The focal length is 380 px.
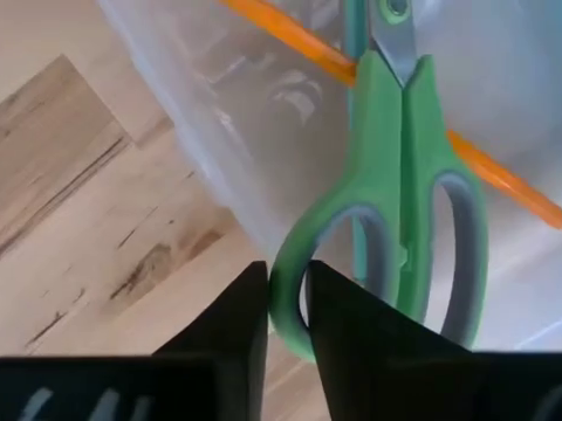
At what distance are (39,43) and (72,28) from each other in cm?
1.3

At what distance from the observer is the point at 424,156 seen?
0.374ft

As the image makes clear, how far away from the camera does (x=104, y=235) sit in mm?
138

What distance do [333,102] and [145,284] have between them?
9.9cm

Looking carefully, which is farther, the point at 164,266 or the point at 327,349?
the point at 164,266

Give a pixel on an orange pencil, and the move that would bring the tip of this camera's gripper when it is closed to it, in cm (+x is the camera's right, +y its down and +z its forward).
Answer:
(487, 176), offset (7.4, -3.2, 3.7)

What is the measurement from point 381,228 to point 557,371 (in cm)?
7.0

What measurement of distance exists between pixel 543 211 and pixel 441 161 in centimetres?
6.9

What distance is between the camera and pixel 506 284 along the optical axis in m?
0.163

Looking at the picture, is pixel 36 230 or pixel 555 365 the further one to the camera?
pixel 36 230

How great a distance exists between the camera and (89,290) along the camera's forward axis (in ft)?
0.461

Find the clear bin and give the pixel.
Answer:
(223, 139)

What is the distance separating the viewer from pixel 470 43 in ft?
0.475

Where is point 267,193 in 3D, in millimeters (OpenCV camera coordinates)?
(-5, -6, 144)

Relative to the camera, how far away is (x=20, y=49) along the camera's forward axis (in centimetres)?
12.4

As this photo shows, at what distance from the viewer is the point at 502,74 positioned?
14.8 centimetres

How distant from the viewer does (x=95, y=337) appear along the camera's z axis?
0.471 ft

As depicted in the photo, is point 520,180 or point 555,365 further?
point 520,180

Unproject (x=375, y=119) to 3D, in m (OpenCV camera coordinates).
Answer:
(0.026, -0.025, 0.106)

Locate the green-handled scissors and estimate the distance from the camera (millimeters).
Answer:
(402, 222), 114 millimeters
